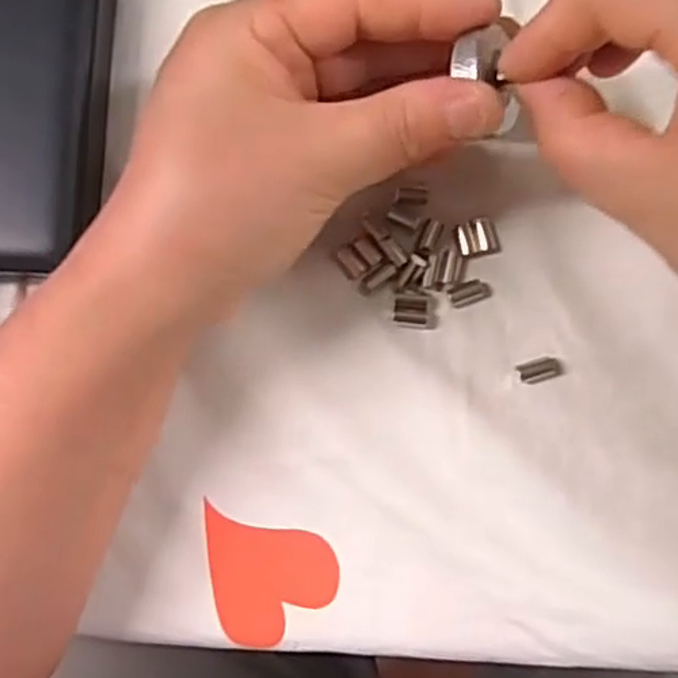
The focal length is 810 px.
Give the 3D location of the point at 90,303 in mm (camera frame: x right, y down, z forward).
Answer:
(-67, -10, 211)

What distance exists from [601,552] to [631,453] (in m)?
0.032

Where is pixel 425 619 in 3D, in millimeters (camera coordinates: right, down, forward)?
(26, 88, 257)

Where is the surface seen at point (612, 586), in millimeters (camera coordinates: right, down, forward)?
(82, 75, 257)

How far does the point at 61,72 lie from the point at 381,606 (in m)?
0.202

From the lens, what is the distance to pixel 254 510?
26.3 cm

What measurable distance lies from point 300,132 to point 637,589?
169mm

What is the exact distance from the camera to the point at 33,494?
0.215 meters

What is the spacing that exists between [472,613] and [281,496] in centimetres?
6.9

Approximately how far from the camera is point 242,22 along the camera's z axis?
0.211 meters

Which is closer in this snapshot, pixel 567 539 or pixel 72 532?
pixel 72 532

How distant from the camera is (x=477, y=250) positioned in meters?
0.268

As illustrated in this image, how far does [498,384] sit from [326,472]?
0.061 metres

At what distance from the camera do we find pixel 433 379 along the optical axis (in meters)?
0.265

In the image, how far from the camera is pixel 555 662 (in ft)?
0.838

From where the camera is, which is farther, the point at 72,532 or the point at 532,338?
the point at 532,338

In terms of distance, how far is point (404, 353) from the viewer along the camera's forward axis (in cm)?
26.5

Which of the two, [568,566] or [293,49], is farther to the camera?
[568,566]

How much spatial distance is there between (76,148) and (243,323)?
8.0cm

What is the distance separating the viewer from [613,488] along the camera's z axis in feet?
0.856

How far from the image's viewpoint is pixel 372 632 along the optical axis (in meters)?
0.258
